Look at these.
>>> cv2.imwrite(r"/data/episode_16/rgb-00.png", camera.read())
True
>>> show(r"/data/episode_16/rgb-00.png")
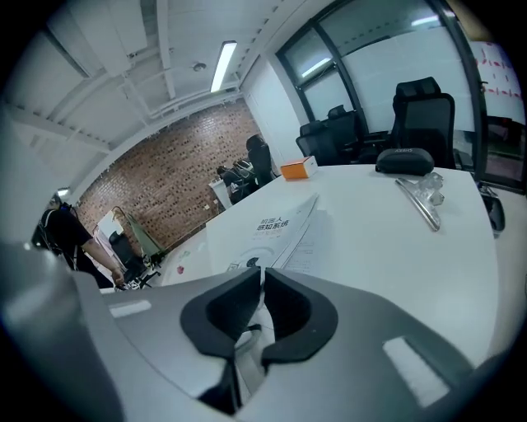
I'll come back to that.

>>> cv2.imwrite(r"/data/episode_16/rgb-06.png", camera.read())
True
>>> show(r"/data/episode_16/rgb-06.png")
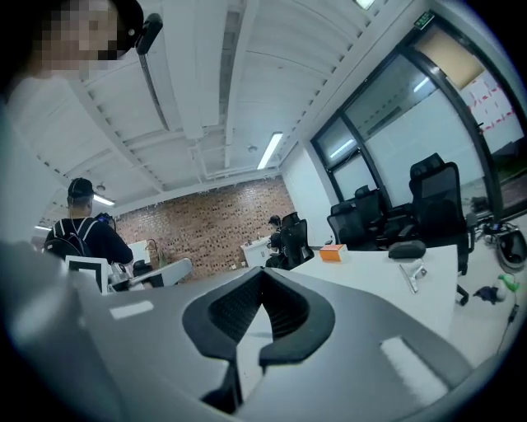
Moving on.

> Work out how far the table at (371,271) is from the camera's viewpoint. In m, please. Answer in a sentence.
Looking through the camera, the table at (371,271) is about 0.37 m away.
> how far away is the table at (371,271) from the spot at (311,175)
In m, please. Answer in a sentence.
The real-world distance between the spot at (311,175) and the table at (371,271) is approximately 2.52 m.
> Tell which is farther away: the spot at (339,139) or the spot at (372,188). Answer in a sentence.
Between the spot at (339,139) and the spot at (372,188), the one lying at greater depth is the spot at (339,139).
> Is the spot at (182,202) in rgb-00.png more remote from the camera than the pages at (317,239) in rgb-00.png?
yep
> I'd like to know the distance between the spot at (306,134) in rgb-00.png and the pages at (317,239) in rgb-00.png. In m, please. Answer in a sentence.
Going straight from the spot at (306,134) in rgb-00.png to the pages at (317,239) in rgb-00.png covers 1.70 m.
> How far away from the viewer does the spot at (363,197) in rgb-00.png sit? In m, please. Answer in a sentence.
In camera coordinates, the spot at (363,197) in rgb-00.png has a depth of 0.24 m.
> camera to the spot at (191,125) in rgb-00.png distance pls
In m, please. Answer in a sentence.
The estimated depth of the spot at (191,125) in rgb-00.png from the camera is 2.22 m.
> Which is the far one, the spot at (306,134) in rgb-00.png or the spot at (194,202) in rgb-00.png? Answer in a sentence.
Seen from the camera, of the spot at (306,134) in rgb-00.png and the spot at (194,202) in rgb-00.png the further one is the spot at (194,202) in rgb-00.png.
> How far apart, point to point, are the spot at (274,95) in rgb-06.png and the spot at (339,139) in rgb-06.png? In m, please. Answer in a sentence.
The distance from the spot at (274,95) in rgb-06.png to the spot at (339,139) in rgb-06.png is 1.48 m.
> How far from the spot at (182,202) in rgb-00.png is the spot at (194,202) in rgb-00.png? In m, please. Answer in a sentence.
The distance from the spot at (194,202) in rgb-00.png to the spot at (182,202) in rgb-00.png is 0.24 m.
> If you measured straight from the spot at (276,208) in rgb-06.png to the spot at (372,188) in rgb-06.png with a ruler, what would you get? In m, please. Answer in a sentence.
distance from the spot at (276,208) in rgb-06.png to the spot at (372,188) in rgb-06.png is roughly 2.32 m
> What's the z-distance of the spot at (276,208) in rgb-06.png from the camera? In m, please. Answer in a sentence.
Measured from the camera, the spot at (276,208) in rgb-06.png is 3.45 m away.
